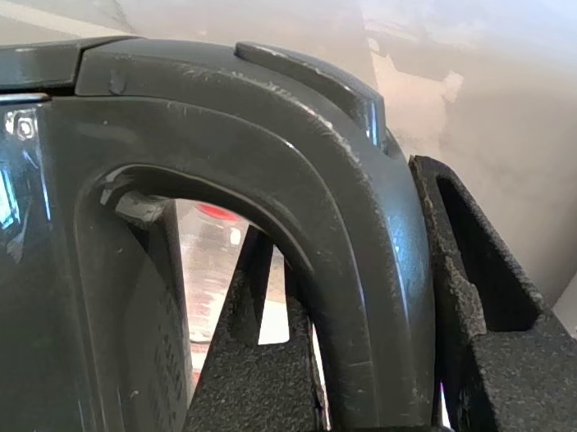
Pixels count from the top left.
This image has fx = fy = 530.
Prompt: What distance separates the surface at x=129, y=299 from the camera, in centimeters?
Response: 10.9 centimeters.

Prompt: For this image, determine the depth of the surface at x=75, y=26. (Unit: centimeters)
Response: Somewhere near 38.1 centimeters.

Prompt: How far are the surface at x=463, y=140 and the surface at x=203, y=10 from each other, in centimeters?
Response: About 21.4 centimeters, straight-line.

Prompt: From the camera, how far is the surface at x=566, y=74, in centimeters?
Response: The camera is 35.9 centimeters from the surface at x=566, y=74.

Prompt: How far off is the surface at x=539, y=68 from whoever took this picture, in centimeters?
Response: It's 35.9 centimeters away.

